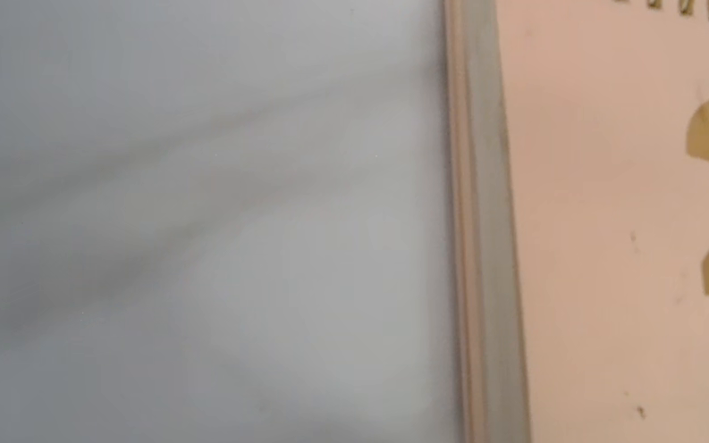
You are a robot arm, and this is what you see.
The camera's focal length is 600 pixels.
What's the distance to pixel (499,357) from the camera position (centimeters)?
It's roughly 8.8cm from the lens.
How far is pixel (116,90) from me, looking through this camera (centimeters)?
8.8cm from the camera.
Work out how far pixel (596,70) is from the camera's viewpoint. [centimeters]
Roughly 9.4cm.
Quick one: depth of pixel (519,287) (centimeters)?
Estimated at 8.5cm.
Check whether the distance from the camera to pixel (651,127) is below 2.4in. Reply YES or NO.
NO.
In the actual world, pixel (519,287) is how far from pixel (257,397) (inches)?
Around 1.6in, point to point.
